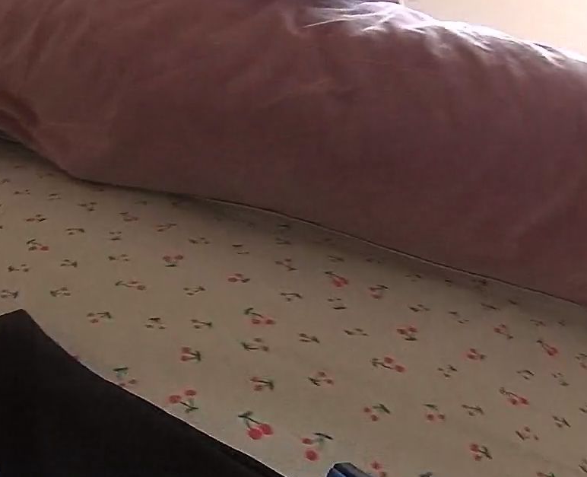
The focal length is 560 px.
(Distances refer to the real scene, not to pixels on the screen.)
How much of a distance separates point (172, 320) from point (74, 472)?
0.12 meters

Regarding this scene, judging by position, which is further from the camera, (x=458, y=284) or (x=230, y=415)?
(x=458, y=284)

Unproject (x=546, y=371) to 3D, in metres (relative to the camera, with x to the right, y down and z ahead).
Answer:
(0.163, 0.075, 0.326)

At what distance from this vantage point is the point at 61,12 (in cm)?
40.3

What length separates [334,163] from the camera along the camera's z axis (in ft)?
1.22

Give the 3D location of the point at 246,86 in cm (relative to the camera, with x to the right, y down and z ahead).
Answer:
(-2.8, -10.2, 37.1)

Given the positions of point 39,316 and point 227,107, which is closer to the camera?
point 39,316

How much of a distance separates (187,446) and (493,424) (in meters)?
0.16

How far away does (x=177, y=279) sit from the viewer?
0.34 metres

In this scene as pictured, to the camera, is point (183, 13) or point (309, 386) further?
point (183, 13)

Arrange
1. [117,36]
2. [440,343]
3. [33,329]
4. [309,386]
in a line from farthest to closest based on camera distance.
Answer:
[117,36]
[440,343]
[309,386]
[33,329]

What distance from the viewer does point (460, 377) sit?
30.3cm

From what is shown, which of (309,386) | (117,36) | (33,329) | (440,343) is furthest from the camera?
(117,36)

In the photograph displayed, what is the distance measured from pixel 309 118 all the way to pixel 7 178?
25.6 centimetres

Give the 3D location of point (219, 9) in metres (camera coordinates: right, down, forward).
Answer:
(-0.047, -0.174, 0.401)

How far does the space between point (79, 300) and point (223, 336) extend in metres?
0.09

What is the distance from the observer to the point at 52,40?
401 mm

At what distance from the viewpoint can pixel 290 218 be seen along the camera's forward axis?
1.460ft

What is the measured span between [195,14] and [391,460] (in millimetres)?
327

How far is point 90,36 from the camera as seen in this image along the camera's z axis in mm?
394

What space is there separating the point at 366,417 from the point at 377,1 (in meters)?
0.40

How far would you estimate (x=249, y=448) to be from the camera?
233 mm

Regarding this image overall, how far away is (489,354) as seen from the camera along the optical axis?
332 mm
